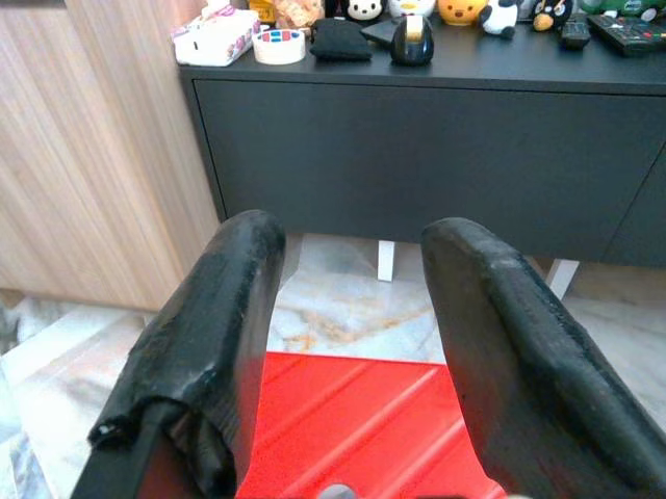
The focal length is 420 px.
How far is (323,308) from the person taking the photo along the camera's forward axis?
1.04 meters

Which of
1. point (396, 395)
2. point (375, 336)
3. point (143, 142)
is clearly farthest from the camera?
point (375, 336)

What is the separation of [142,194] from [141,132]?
0.11 metres

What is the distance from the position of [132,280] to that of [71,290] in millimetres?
199

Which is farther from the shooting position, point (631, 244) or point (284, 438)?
point (631, 244)

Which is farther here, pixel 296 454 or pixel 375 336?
pixel 375 336

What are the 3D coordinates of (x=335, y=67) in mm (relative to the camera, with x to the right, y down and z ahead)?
(12, -297, 702)

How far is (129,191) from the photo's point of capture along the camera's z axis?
71.5 cm

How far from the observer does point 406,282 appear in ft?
3.58

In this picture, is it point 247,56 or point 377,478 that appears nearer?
point 377,478

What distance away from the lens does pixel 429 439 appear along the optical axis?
1.113ft

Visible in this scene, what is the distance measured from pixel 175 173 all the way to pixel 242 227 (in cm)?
74.2

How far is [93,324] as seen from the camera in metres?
1.03

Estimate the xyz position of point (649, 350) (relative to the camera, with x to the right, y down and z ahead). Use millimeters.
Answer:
(689, 229, 892)

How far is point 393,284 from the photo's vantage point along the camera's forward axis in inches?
42.76

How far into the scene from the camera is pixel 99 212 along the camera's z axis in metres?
0.77

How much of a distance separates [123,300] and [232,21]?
24.80 inches

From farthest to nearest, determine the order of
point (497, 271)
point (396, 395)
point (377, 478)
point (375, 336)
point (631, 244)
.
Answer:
point (375, 336), point (631, 244), point (396, 395), point (377, 478), point (497, 271)

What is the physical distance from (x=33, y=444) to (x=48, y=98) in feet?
2.15

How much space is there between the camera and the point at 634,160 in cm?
67.1

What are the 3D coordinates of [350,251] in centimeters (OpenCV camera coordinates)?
(6.0, 1.9, 118.9)

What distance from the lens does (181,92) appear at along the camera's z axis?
2.476 feet

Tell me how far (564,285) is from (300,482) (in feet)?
2.77
